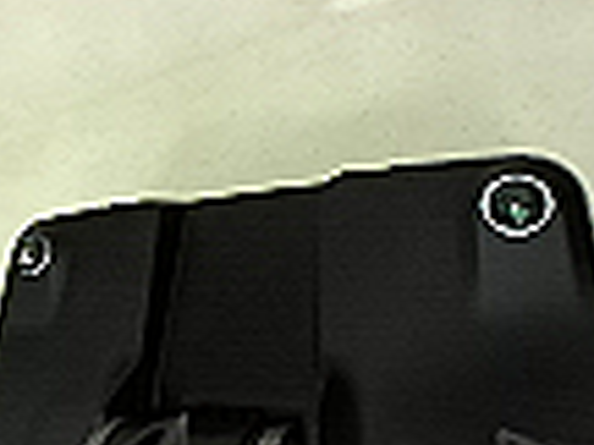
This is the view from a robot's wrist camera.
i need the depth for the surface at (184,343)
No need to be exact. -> 52 centimeters.
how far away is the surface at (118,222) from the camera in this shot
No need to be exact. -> 58 centimeters.
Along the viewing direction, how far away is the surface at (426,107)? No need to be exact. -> 79 centimeters.
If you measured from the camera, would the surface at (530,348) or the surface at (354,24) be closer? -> The surface at (530,348).
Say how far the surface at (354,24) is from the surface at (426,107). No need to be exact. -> 20 centimeters.
